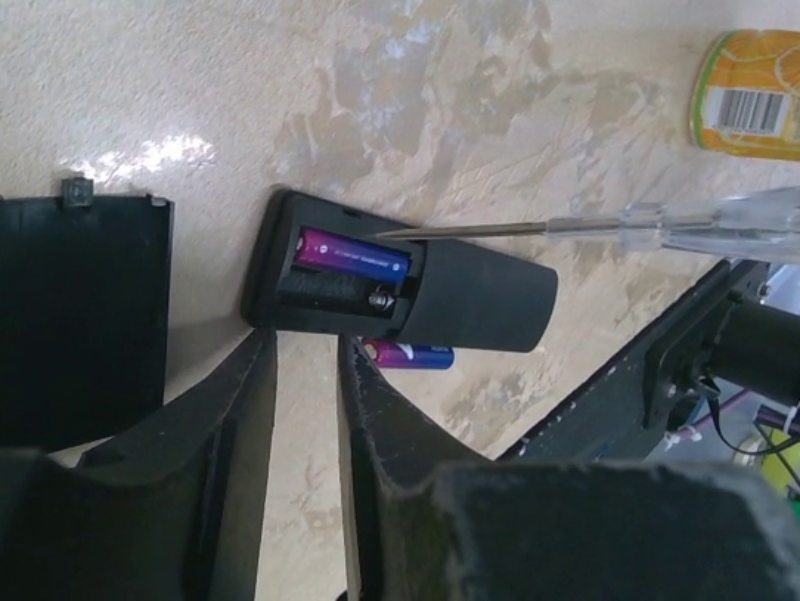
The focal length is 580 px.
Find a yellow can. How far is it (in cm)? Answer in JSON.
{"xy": [746, 102], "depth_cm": 28.5}
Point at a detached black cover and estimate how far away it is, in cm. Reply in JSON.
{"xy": [73, 268], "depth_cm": 11.8}
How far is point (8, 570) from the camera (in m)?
0.037
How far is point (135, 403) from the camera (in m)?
0.137
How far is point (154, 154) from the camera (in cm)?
12.8
